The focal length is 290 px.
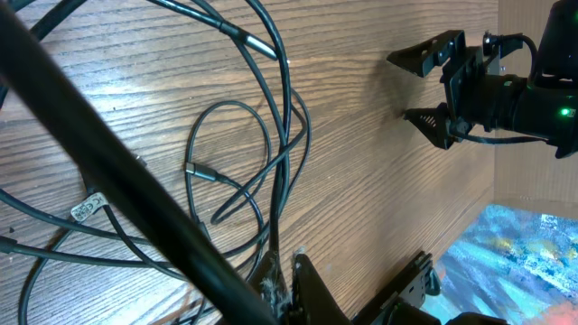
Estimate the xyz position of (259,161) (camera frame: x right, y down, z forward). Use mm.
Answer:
(-30, -2, 292)

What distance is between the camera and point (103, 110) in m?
0.203

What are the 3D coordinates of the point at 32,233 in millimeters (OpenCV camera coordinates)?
(-165, 45, 186)

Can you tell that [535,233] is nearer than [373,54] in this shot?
No

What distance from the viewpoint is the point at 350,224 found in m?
0.400

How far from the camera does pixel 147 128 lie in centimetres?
22.3

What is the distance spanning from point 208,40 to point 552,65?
32.1 cm

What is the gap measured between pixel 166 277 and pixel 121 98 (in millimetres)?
148

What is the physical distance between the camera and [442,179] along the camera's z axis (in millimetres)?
571

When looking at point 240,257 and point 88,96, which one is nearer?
point 88,96

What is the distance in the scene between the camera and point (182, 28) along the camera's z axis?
0.231 metres

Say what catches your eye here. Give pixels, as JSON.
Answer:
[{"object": "cable label", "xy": [86, 209]}, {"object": "cables", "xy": [288, 107]}]

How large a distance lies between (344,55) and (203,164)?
0.217 meters

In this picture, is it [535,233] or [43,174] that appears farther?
[535,233]

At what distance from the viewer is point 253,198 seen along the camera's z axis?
0.293 metres

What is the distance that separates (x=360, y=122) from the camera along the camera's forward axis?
388 mm

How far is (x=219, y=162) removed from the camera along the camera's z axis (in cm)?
26.4

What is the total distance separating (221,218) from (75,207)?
0.113 m
